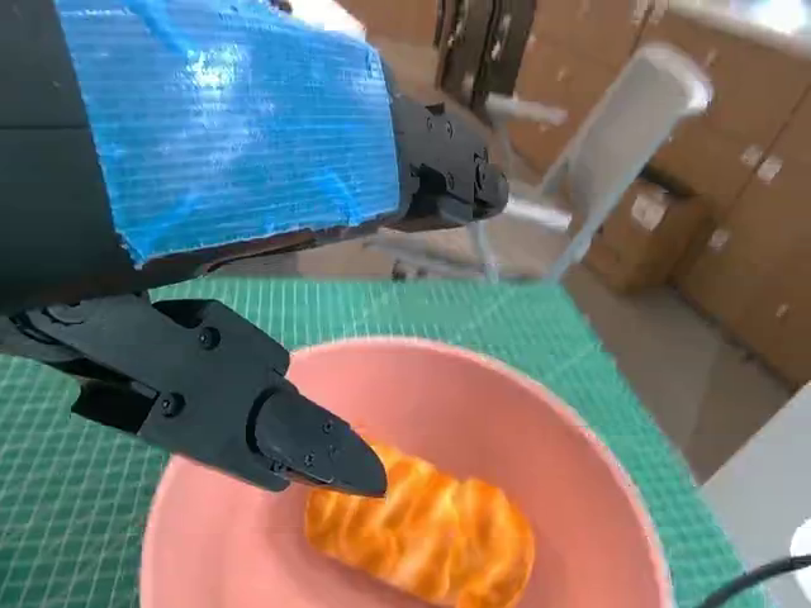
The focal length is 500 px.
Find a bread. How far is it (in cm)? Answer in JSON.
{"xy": [425, 530], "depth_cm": 23.1}
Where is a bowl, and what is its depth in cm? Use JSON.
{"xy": [577, 443], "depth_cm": 24.1}
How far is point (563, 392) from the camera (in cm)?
39.3
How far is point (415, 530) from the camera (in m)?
0.23
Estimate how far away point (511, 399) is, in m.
0.27
